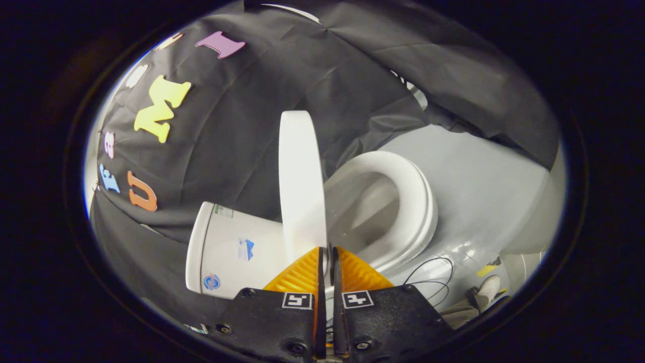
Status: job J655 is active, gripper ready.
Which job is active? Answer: Job J655.
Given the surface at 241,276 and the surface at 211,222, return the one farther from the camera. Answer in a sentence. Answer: Comparing the surface at 211,222 and the surface at 241,276, the more distant object is the surface at 211,222.
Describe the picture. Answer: A fisheye view past a gripper with orange-yellow fingers shows a white toilet beside black sheeting decorated with colorful letters.
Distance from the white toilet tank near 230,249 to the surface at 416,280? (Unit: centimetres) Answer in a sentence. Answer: The surface at 416,280 and the white toilet tank near 230,249 are 63.6 cm apart.
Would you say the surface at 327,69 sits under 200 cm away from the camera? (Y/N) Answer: Y
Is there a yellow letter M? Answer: Yes, there is a yellow letter M.
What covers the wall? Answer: Black sheeting.
